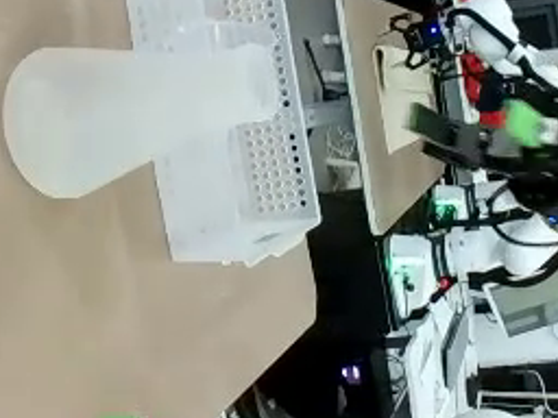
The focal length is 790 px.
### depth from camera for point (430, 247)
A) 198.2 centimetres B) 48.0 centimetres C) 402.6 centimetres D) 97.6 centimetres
A

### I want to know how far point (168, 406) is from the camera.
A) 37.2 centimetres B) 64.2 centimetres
B

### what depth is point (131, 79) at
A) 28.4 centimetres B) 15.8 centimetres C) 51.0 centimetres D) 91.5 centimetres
C

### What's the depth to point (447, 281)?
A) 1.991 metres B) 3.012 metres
A

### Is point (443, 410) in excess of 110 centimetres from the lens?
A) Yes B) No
A

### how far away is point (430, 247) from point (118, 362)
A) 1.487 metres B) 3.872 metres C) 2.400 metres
A

